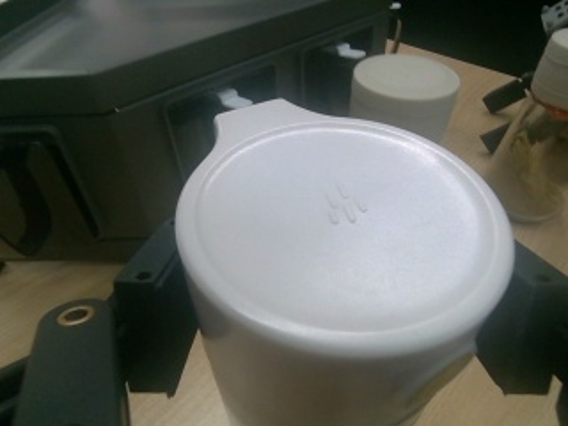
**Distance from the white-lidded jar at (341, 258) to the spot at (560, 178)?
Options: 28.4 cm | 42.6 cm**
28.4 cm

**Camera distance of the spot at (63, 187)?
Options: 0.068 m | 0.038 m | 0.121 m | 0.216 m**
0.216 m

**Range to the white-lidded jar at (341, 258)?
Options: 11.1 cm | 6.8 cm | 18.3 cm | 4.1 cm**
6.8 cm

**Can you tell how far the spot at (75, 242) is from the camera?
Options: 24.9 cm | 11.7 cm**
24.9 cm

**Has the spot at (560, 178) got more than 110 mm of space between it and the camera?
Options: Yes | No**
Yes

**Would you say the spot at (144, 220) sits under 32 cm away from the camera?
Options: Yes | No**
Yes

